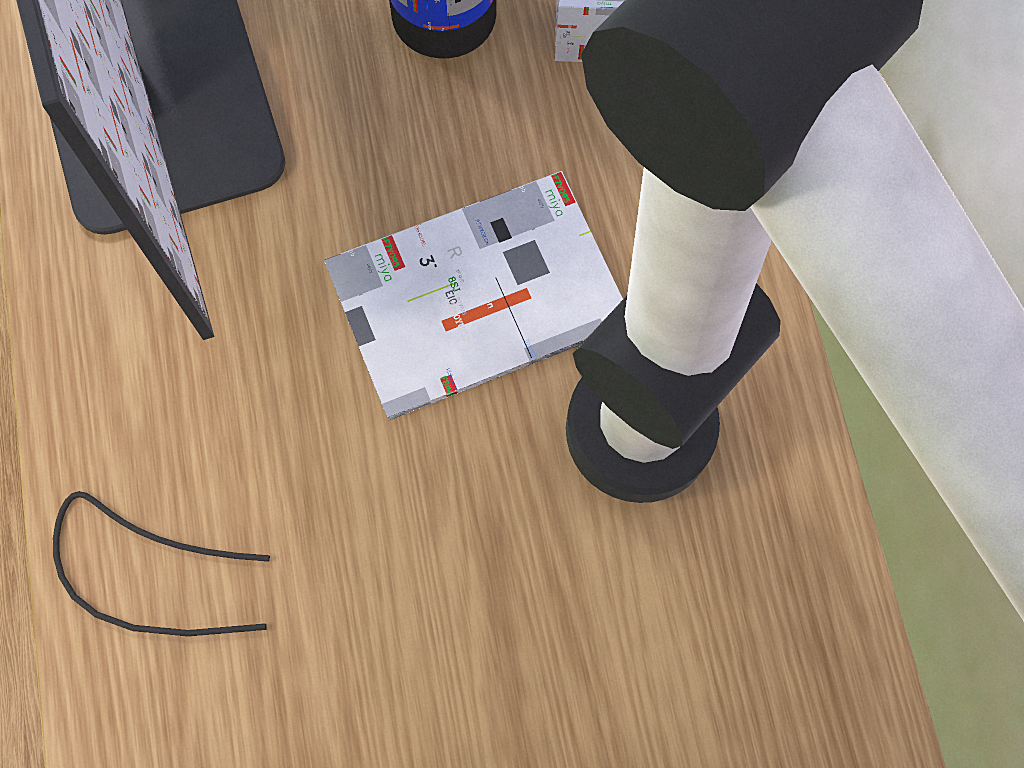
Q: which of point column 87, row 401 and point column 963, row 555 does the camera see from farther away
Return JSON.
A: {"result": "point column 963, row 555"}
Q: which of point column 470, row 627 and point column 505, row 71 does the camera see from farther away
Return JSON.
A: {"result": "point column 505, row 71"}
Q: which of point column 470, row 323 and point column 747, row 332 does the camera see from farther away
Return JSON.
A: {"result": "point column 470, row 323"}
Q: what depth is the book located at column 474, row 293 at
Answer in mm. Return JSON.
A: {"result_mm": 939}
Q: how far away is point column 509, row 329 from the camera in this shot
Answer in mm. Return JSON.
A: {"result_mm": 931}
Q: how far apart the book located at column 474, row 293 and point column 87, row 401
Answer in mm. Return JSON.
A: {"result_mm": 303}
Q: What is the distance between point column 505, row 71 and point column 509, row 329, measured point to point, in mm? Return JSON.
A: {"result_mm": 230}
